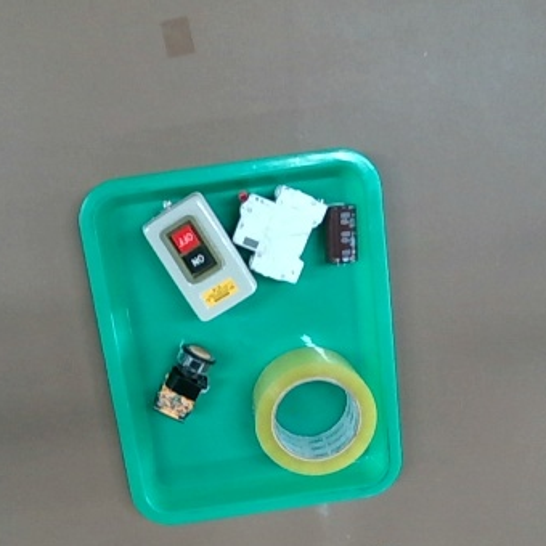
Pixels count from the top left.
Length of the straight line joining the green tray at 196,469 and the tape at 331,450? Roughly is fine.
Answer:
It comes to 14 cm.
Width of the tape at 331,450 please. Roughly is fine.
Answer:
The tape at 331,450: about 11 cm.
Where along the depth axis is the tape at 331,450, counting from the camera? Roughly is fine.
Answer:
Approximately 58 cm.
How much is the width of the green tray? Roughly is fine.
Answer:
Probably around 26 cm.
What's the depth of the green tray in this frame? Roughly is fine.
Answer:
Maybe 62 cm.
